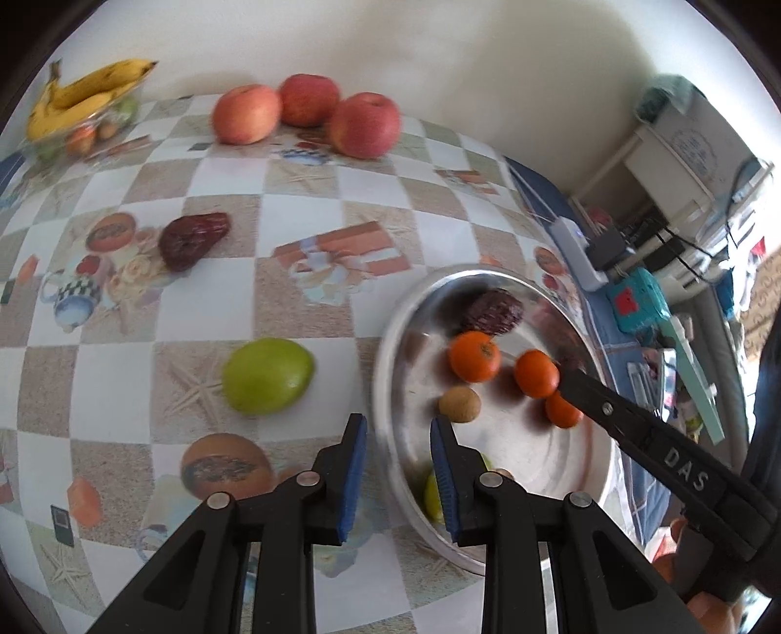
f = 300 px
Q1. If the green fruit at pixel (267, 375) were pushed straight away from the orange at pixel (473, 355), which way would it move from the camera's view, left or right?
A1. Left

Q2. In the camera view, does sliding the orange at pixel (473, 355) away from the green fruit at pixel (267, 375) mean moving it left or right?
A2. Right

